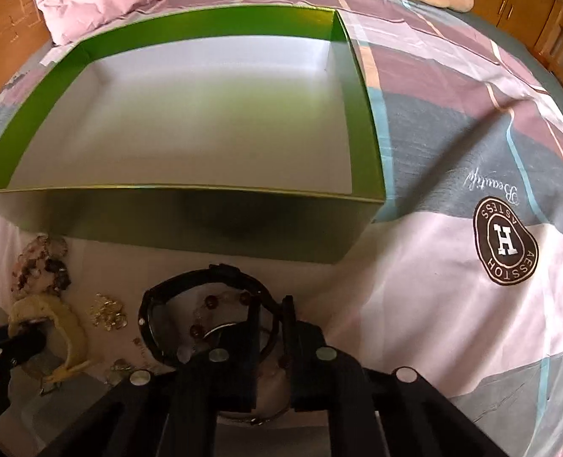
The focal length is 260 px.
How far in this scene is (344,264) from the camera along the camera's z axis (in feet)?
0.493

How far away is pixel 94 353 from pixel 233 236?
0.123 metres

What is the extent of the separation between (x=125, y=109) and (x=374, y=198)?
24.9 centimetres

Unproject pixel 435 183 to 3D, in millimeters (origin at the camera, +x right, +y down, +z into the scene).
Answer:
(112, -34, 164)

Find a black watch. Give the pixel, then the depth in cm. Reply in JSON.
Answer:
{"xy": [197, 288], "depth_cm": 14.2}

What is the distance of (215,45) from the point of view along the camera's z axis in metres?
0.207

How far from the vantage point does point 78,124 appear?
0.202m

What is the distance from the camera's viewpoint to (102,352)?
12.2cm

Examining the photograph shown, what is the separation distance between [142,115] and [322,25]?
187 millimetres

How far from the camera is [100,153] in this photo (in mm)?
185

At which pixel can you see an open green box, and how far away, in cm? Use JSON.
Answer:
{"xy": [174, 226], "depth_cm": 11.6}

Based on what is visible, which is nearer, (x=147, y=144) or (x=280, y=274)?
(x=280, y=274)

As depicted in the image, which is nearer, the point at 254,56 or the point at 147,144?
the point at 147,144

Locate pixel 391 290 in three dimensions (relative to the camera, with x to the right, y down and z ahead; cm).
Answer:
(6.7, 3.7, 14.6)

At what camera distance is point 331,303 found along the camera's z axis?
14.1 centimetres

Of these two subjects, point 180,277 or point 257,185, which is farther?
point 257,185

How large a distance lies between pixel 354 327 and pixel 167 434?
0.118m

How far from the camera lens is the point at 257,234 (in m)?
0.118

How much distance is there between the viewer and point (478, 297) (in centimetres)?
14.3
